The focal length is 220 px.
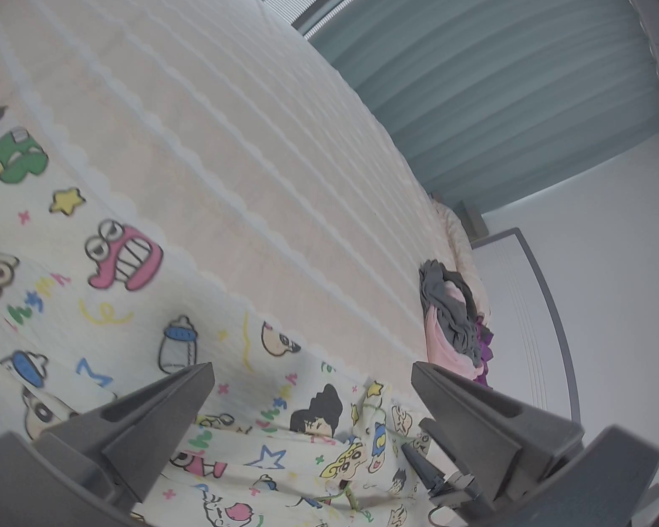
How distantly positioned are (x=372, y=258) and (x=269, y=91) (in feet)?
1.076

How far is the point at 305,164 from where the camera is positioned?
0.294 meters

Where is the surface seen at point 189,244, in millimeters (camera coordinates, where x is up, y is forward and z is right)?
(14, 139, -101)

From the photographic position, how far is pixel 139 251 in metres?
0.109

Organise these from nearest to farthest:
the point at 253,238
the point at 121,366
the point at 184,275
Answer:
1. the point at 121,366
2. the point at 184,275
3. the point at 253,238

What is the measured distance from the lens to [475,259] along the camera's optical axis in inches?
51.75

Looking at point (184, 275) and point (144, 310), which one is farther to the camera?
point (184, 275)

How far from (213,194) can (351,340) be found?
0.677 feet

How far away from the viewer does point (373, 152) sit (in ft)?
2.006

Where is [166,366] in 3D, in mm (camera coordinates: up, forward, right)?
(-63, 102, -96)

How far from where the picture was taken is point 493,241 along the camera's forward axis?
129.4 cm

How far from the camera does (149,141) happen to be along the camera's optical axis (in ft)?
0.425

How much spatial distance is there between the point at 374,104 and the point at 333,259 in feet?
4.321

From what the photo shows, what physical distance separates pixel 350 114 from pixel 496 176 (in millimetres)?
1354

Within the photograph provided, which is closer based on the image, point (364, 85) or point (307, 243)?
point (307, 243)

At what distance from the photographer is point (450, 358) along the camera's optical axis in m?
0.388

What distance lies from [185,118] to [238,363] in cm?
23.0

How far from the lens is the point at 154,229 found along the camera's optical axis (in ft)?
0.397

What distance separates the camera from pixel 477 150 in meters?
1.192

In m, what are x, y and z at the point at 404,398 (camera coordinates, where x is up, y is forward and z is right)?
(-0.205, 0.293, 0.116)

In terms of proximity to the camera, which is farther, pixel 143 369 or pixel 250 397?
pixel 250 397

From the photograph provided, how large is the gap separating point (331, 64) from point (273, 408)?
154.7 centimetres

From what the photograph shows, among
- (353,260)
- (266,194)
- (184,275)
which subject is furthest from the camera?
(353,260)
